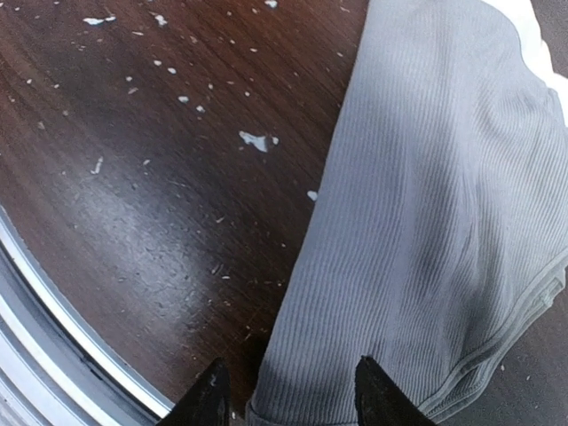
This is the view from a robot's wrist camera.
Q: Taking depth into account, what's the distance between the spot at pixel (50, 313) and the spot at pixel (502, 65)? Measure in centimetres.
A: Around 26.4 cm
Q: Taking depth into account, what's the distance between the spot at pixel (114, 47) and the spot at pixel (145, 374)? Measure in centimetres.
A: Around 14.2 cm
Q: Taking depth into account, what's the distance between the spot at pixel (216, 170) and the spot at pixel (518, 387)? Measure in centimetres.
A: Around 21.2 cm
Q: what depth is the spot at pixel (216, 170) at
Measure in centimetres.
A: Around 10.9 cm
Q: Tell me by how much the spot at pixel (518, 387) is farther from the camera than the spot at pixel (145, 374). Measure in centimetres.
A: Around 2.3 cm
Q: So how far away from us is the spot at pixel (502, 65) in this picture? Measure in centimetres.
A: Around 12.4 cm
Q: Distance of the spot at pixel (50, 313) from the lens? Measure in centimetres.
A: Around 10.5 cm
Q: The spot at pixel (114, 47) is how far from the camera? Measure in centimetres.
A: Around 10.4 cm
